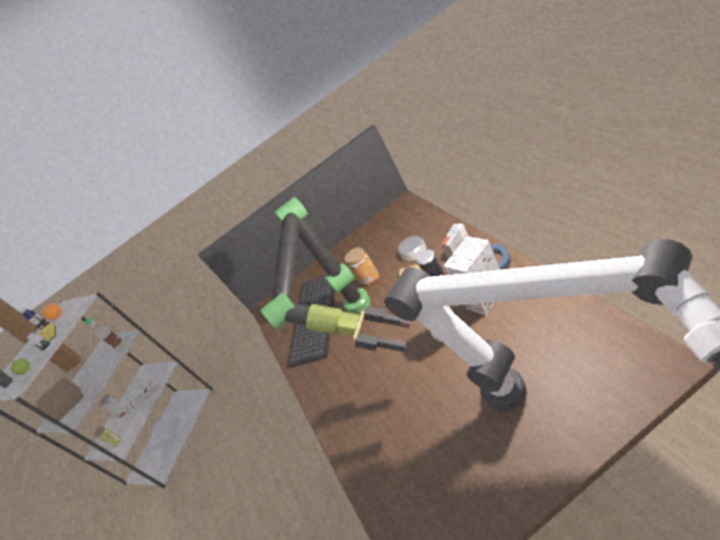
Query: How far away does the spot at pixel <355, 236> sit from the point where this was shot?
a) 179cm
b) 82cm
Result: a
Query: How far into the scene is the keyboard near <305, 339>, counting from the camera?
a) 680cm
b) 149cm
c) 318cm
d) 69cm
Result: b
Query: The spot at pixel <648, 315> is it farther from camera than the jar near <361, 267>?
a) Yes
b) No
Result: a
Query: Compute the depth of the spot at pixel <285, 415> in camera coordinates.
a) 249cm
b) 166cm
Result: a
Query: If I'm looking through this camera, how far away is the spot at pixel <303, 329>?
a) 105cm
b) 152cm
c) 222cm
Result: b
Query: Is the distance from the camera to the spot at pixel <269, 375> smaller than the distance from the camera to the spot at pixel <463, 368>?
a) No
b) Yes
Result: a
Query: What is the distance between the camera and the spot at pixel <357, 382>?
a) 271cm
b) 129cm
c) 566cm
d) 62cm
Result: b
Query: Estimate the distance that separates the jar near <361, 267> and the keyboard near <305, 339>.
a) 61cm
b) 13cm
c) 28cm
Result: c
